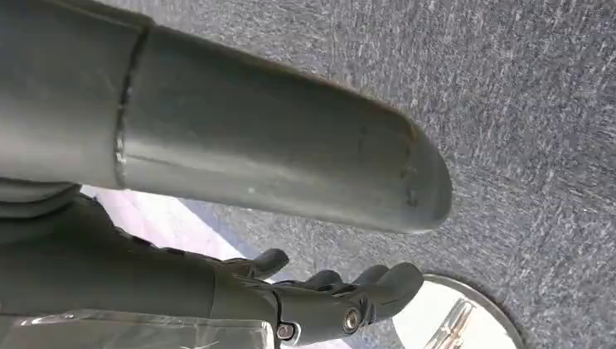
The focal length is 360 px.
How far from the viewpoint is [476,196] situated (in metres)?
0.660

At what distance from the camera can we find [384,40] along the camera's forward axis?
26.41 inches

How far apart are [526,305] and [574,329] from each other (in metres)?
0.083

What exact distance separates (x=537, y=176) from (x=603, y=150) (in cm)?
9.8

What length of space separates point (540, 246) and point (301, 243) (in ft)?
2.270

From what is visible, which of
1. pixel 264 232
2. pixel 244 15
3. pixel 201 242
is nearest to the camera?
pixel 244 15

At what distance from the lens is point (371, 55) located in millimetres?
703

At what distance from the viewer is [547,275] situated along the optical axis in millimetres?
620

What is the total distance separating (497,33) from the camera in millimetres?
531

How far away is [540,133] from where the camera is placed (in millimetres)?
542

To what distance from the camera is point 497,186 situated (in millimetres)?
622

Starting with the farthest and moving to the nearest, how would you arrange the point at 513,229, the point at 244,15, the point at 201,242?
the point at 201,242 > the point at 244,15 > the point at 513,229

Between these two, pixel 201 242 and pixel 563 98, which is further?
pixel 201 242

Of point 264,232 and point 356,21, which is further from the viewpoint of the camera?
point 264,232

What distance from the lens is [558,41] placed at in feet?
1.582

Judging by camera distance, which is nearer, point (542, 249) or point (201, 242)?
point (542, 249)

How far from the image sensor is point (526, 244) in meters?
0.626

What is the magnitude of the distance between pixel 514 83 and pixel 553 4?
0.375ft

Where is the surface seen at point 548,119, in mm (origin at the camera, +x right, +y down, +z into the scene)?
(366, -84, 527)

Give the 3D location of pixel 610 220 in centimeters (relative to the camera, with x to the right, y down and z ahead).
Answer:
(46.2, 6.9, 51.9)

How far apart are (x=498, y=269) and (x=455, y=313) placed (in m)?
0.156

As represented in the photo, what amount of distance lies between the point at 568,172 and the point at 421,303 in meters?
0.444

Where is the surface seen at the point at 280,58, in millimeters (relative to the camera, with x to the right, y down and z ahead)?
(-66, -284, 889)
